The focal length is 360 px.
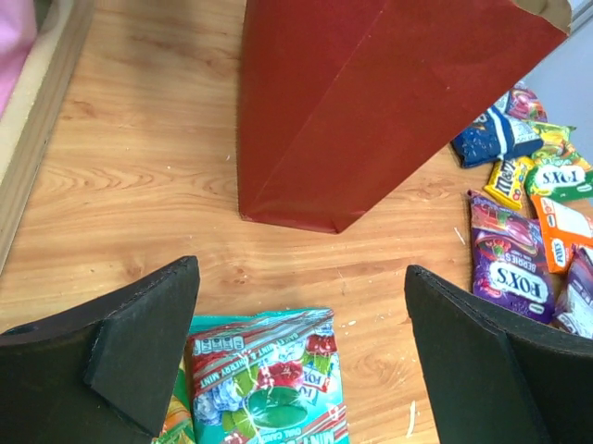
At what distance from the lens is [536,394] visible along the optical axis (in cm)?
6.6

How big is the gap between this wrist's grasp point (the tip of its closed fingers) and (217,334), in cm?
17.4

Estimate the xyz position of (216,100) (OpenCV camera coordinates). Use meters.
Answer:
(-0.101, -0.147, 0.425)

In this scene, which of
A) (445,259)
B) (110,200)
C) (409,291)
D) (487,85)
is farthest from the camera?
(445,259)

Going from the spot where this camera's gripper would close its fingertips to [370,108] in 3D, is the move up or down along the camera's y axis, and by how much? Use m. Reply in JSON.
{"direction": "up", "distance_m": 0.097}

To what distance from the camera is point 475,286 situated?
447 millimetres

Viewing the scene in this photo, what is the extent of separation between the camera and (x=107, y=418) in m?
0.083

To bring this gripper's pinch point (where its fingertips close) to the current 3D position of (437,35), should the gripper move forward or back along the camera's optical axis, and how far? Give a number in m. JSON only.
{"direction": "forward", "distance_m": 0.047}

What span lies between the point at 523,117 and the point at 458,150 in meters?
0.214

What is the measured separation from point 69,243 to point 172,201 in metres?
0.095

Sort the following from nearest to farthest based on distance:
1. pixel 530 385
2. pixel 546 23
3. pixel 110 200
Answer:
pixel 530 385 → pixel 546 23 → pixel 110 200

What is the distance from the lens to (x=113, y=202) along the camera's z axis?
0.327m

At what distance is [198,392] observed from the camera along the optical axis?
0.270 meters

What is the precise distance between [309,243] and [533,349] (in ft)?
1.071

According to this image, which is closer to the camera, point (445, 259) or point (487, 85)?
point (487, 85)

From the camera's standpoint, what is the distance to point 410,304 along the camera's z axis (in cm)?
14.2

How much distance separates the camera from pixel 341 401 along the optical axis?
0.314 m

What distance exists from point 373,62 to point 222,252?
0.719 feet

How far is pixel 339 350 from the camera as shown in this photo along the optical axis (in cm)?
35.2

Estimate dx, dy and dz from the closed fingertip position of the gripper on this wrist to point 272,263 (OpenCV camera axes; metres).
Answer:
(-0.029, 0.020, 0.215)

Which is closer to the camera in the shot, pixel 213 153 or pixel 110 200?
pixel 110 200

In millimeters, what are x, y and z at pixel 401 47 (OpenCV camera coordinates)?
(56, -100, 201)

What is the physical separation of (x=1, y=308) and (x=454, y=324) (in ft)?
1.017

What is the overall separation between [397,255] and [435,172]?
0.554ft

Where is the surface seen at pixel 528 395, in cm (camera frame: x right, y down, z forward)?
(4.3, 3.2, 6.8)

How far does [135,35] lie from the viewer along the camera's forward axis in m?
0.417

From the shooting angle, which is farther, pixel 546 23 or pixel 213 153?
pixel 213 153
